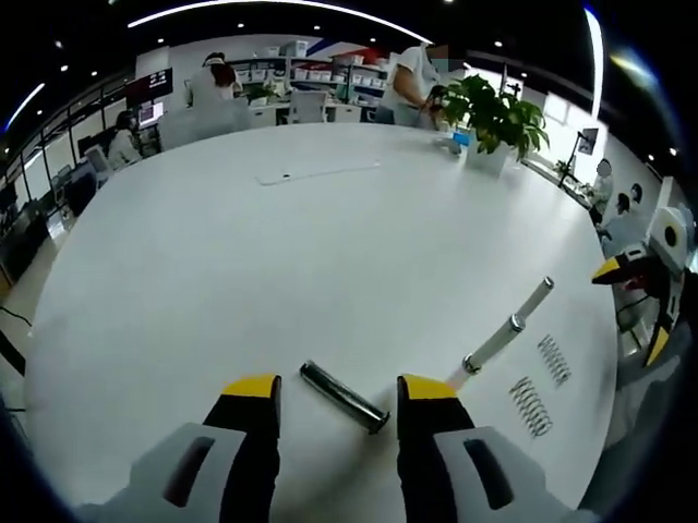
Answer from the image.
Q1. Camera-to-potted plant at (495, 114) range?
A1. 17.4 inches

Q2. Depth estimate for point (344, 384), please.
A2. 5.2 inches

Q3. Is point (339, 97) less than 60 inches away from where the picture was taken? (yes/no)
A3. no

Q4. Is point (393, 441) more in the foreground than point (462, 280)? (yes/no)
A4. yes

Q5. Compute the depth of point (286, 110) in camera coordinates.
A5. 90.0 inches

